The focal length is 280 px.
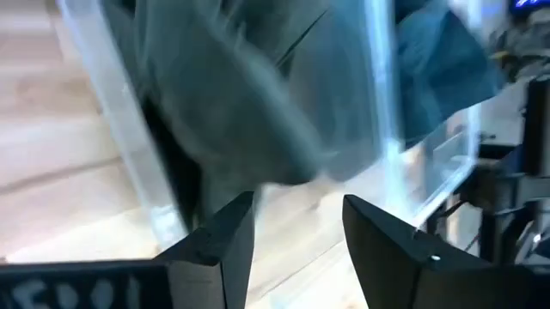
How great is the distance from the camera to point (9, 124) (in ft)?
0.64

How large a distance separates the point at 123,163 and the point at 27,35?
0.365 ft

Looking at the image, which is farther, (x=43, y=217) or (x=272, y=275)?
(x=272, y=275)

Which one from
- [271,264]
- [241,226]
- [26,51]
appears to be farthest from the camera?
[271,264]

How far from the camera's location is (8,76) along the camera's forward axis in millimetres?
193

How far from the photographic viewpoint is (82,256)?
232 mm

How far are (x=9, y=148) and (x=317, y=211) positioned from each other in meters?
0.33

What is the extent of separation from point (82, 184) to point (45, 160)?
31mm

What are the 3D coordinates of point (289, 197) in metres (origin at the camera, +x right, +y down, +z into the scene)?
(0.015, 0.053, 0.358)

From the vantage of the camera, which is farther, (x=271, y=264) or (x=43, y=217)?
(x=271, y=264)

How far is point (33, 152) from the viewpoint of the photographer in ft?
0.67

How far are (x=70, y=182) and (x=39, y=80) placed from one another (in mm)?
80

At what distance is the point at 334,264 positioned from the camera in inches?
16.76

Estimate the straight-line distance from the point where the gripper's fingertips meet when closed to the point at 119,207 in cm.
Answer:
20.3

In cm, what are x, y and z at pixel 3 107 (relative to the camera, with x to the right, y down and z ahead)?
(-19.2, -3.4, 19.3)

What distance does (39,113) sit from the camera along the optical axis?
8.05 inches

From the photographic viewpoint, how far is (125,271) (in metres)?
0.04

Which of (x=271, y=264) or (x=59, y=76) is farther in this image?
(x=271, y=264)

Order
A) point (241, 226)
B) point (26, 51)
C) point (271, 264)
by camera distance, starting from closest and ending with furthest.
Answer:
1. point (241, 226)
2. point (26, 51)
3. point (271, 264)

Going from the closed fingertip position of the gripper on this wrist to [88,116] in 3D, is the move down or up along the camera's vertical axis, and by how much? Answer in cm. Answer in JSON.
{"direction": "up", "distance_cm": 5.1}

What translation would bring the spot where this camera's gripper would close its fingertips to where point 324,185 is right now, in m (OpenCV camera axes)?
(0.056, 0.022, 0.282)

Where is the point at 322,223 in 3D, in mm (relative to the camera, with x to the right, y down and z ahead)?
(65, 96, 399)

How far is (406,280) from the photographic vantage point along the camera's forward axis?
6.5cm

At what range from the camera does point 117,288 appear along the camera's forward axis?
0.04 metres

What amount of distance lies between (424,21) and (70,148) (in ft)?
0.97

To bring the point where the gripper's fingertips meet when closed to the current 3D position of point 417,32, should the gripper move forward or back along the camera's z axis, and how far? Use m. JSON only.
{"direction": "forward", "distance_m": 0.106}

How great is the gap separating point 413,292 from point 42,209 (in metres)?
0.26
